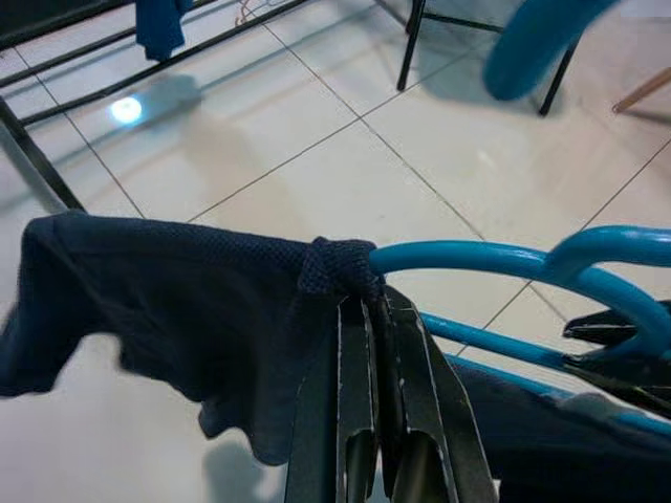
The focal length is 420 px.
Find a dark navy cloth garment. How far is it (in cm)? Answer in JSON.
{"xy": [159, 36], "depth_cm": 80.7}
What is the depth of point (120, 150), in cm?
87.4
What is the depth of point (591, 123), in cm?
116.5
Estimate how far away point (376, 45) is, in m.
1.118
